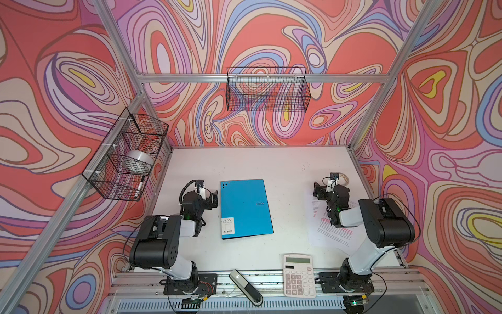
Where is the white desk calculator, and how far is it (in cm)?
(298, 273), 75.4 cm
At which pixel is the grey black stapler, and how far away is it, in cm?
(234, 275), 75.3 cm
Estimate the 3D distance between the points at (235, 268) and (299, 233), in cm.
32.3
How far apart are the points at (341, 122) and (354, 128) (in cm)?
11.0
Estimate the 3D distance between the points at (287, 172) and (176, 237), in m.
0.755
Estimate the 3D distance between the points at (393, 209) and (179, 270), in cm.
63.6
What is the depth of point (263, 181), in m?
1.065
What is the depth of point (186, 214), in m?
0.736
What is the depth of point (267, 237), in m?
0.875
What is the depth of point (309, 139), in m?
1.257
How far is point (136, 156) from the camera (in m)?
0.761
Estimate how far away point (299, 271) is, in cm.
76.0
